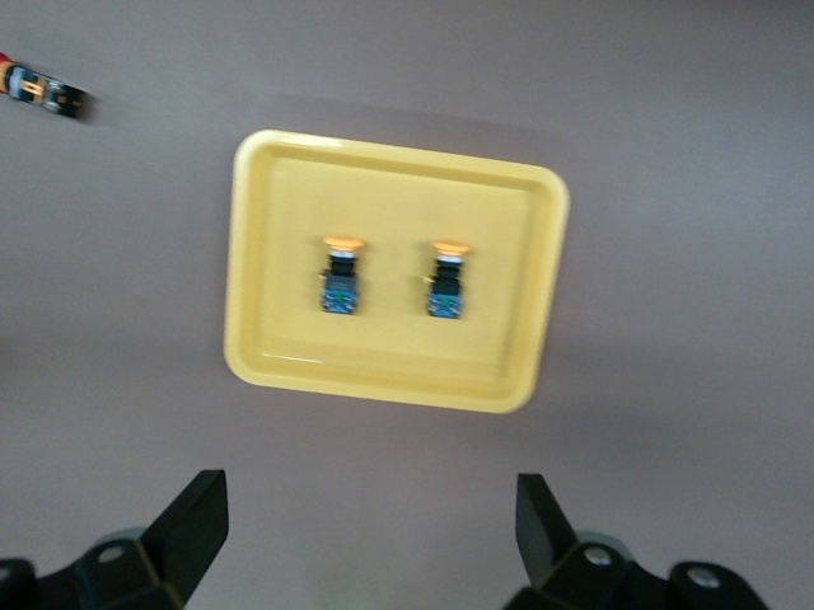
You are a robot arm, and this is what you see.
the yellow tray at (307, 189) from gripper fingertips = 40.8 centimetres
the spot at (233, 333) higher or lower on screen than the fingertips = higher
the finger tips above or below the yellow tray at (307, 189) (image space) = below
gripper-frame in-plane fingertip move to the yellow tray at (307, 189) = left by 9.4 centimetres / up by 14.1 centimetres
